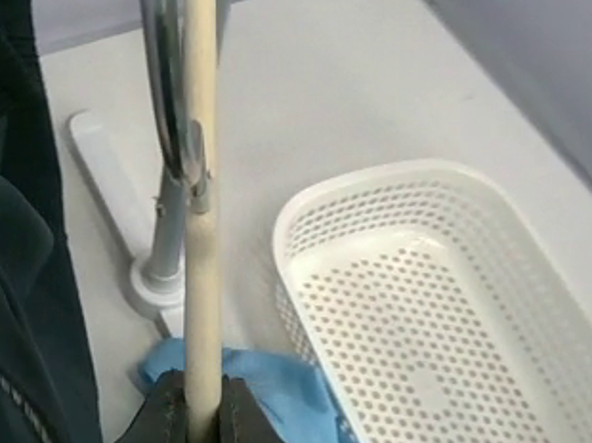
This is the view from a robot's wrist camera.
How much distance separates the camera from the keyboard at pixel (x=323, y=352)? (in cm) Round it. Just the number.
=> No keyboard visible
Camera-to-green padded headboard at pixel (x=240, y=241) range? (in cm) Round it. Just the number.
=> Green padded headboard not visible
Now find how far the basket at pixel (x=445, y=180) is from the spot at (x=107, y=296). (in cm) Round it. Just the number.
=> 32
